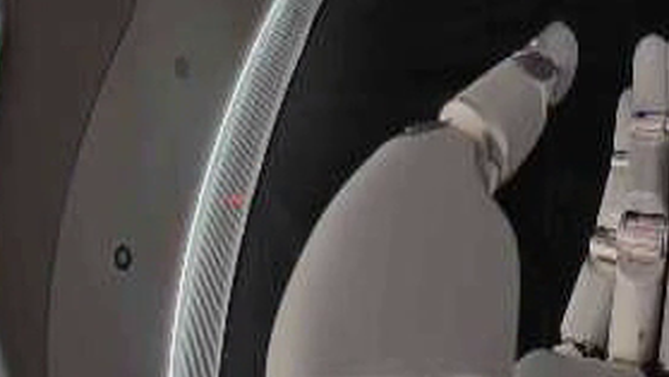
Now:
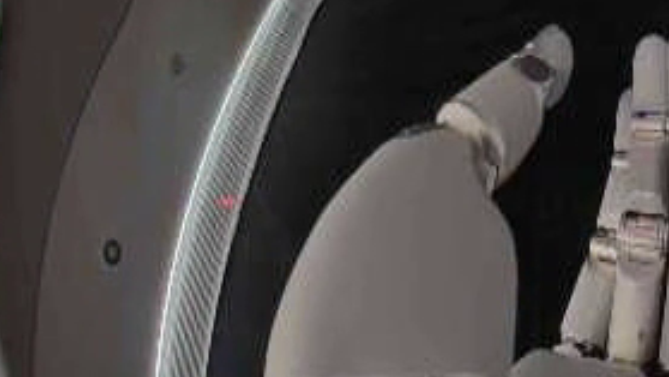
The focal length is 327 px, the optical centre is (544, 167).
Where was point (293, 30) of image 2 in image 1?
[297, 27]
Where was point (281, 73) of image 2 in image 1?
[286, 72]
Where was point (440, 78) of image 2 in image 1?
[442, 74]
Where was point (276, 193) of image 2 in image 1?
[284, 191]
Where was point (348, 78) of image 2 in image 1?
[353, 73]
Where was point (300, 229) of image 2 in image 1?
[309, 226]
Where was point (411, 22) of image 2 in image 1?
[414, 15]
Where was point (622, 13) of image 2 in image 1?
out of view
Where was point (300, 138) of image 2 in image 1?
[307, 135]
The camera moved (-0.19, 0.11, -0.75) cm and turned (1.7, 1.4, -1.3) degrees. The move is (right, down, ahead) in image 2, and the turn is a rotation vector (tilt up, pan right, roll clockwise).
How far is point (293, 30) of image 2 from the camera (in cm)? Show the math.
Match in image 1: (297, 27)
Lens distortion: too large to triangulate
Estimated depth ≈ 132.8 cm
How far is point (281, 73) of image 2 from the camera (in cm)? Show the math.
Match in image 1: (286, 72)
Lens distortion: too large to triangulate
Estimated depth ≈ 127.2 cm
